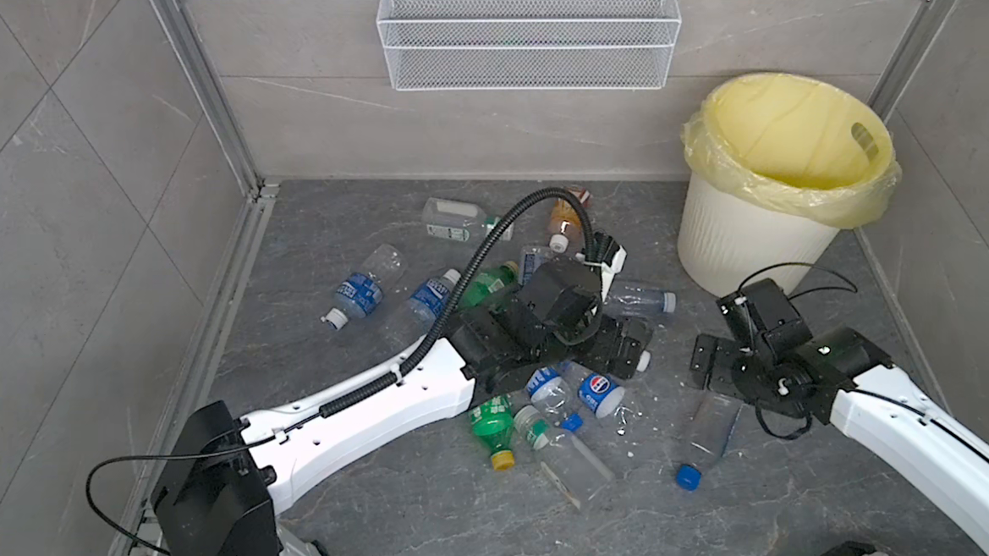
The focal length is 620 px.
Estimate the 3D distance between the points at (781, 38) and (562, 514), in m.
0.83
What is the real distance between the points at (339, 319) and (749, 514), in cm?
66.3
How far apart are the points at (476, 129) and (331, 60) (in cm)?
28.5
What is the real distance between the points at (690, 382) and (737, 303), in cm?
15.6
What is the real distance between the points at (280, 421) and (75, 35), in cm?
64.9
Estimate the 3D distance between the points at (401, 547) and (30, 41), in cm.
75.8
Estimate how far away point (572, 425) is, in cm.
88.7
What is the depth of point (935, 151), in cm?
100.3
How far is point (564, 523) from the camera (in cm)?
82.5
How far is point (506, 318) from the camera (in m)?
0.60
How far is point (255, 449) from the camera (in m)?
0.43
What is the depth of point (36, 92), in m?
0.73
